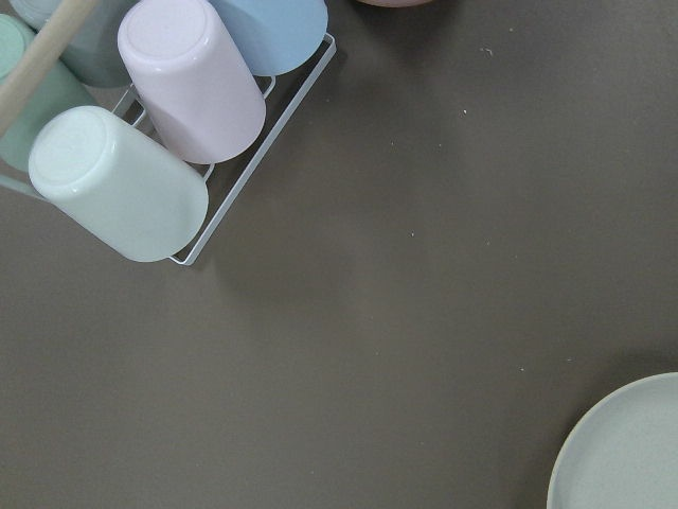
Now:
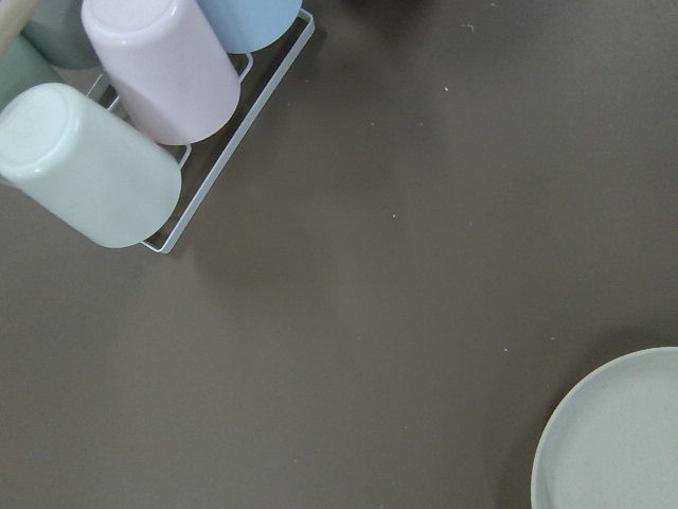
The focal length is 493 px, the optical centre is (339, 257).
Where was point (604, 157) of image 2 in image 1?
[620, 180]
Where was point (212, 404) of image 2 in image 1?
[230, 418]
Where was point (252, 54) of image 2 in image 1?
[277, 76]
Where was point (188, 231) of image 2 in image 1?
[209, 246]
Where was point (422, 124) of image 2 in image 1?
[441, 145]
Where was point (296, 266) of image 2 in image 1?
[315, 283]
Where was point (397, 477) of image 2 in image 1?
[413, 494]
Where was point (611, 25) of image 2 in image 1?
[628, 51]
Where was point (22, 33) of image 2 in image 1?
[60, 57]
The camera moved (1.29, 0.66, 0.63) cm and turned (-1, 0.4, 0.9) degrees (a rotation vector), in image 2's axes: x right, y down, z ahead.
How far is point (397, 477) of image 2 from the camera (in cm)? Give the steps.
Same point in image 1: (413, 494)
Lens distortion: small
Corrected for the turn = (413, 494) rotated by (1, -0.4, -0.9) degrees = (413, 482)
Parallax in x = 413 - 397 = 16 px
Pixels from centre = 413 - 339 = 74 px
Depth = (focal length * move right - pixels from centre * move ahead) / parallax = (493 * 1.29 - 74 * 0.63) / 16 = (635.97 - 46.62) / 16 = 589.35 / 16 = 36.8 cm
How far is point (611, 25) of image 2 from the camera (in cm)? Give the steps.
Same point in image 1: (628, 51)
Lens distortion: small
Corrected for the turn = (628, 51) rotated by (1, -0.4, -0.9) degrees = (622, 37)
Parallax in y = 37 - 25 = 12 px
Pixels from centre = 37 - 257 = -220 px
Depth = (focal length * move down - pixels from centre * move ahead) / parallax = (493 * 0.66 - (-220) * 0.63) / 12 = (325.38 - (-138.6)) / 12 = 463.98 / 12 = 38.7 cm
